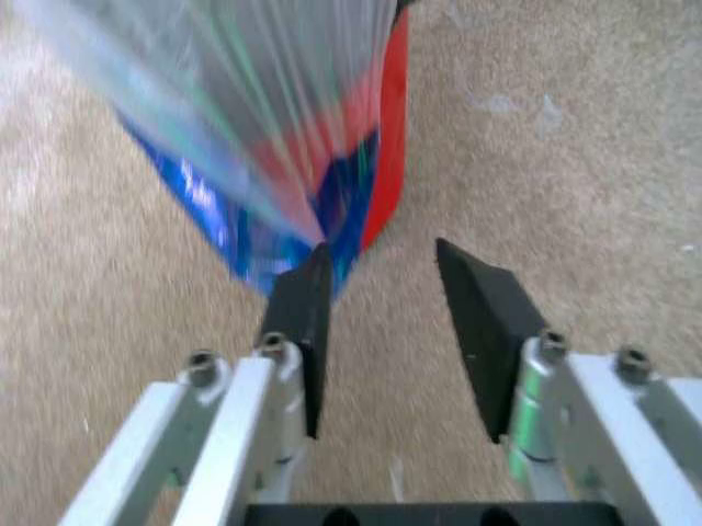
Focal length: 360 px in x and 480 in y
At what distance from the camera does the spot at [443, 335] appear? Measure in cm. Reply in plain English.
The distance from the camera to the spot at [443, 335] is 29.9 cm.
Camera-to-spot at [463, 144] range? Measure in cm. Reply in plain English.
The spot at [463, 144] appears at a camera distance of 36.2 cm.
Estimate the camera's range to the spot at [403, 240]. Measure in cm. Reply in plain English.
The spot at [403, 240] has a depth from the camera of 33.8 cm.
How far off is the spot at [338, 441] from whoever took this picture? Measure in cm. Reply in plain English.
The estimated depth of the spot at [338, 441] from the camera is 28.6 cm.
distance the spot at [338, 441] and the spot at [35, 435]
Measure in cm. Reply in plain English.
Going straight from the spot at [338, 441] to the spot at [35, 435] covers 29.8 cm.
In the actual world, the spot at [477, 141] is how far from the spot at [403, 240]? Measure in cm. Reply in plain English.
As the crow flies, the spot at [477, 141] to the spot at [403, 240] is 11.3 cm.
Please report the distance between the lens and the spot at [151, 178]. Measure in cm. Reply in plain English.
The spot at [151, 178] sits 43.8 cm from the camera.
